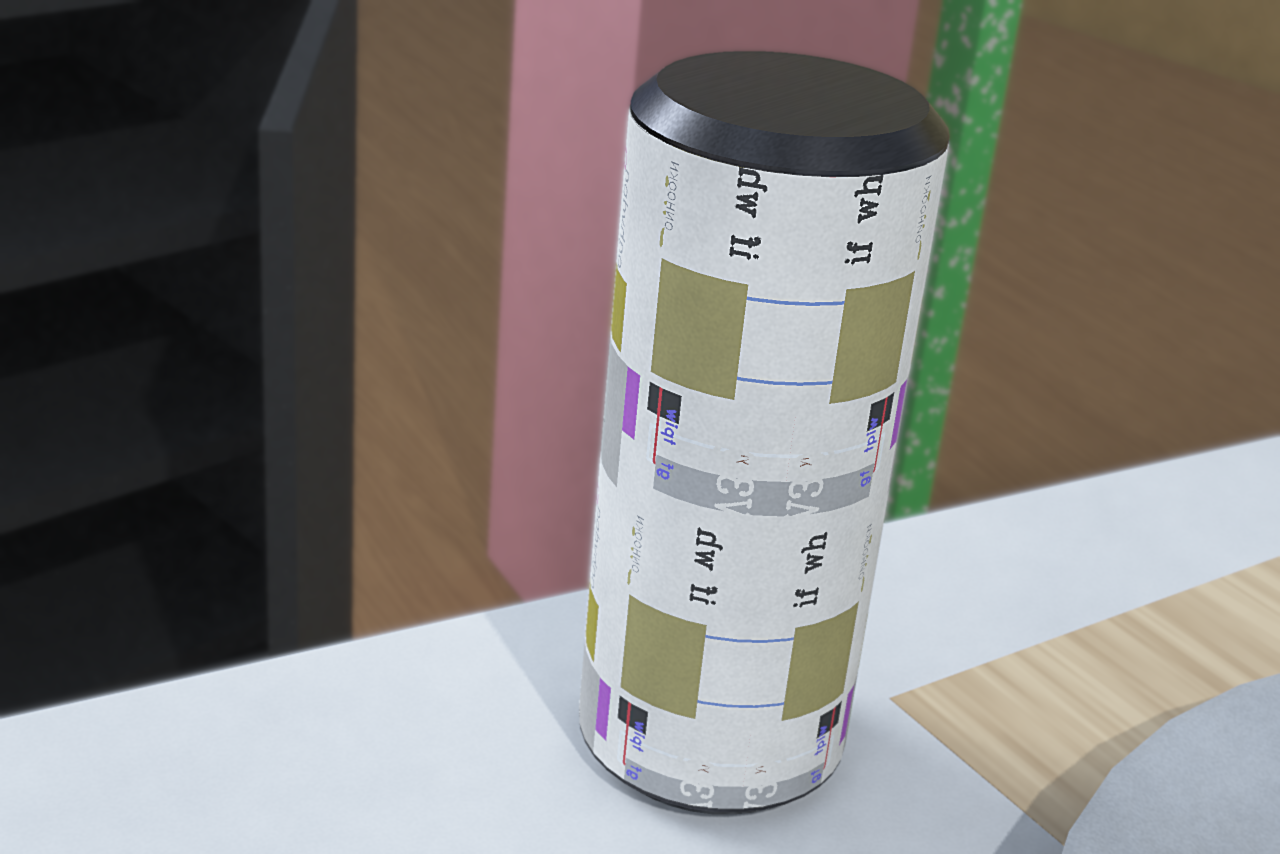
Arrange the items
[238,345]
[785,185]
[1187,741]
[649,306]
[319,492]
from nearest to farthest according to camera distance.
[785,185], [649,306], [1187,741], [319,492], [238,345]

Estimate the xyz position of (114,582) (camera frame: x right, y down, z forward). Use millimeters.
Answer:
(-361, 107, 1216)

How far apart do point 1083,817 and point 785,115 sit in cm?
13.4

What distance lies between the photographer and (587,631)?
0.337 m

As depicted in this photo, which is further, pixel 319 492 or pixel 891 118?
pixel 319 492

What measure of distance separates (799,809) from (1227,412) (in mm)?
2114

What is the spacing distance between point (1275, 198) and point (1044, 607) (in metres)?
2.894

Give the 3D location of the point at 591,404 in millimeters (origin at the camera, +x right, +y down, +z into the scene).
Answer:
(-43, -20, 1573)

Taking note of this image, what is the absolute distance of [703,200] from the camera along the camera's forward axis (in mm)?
276

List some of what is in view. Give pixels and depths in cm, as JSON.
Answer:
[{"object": "can", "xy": [751, 417], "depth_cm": 29.0}]

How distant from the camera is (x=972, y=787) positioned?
1.140 feet

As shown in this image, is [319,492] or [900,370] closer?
[900,370]

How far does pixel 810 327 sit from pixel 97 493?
0.851 meters

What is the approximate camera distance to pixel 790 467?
0.965 ft

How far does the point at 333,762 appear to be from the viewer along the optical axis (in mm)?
338

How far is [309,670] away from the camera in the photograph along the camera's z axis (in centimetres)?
36.3

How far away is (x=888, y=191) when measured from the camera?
0.903ft

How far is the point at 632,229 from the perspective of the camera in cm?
29.2
